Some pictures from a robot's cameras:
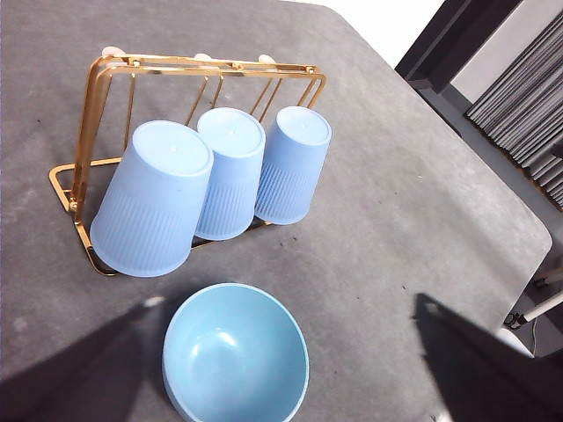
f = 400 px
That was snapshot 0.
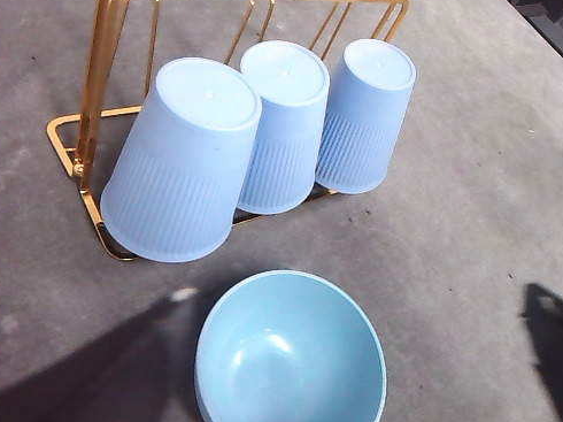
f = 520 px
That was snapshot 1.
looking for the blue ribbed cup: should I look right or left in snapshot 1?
left
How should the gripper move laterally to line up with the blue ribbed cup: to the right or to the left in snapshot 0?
left
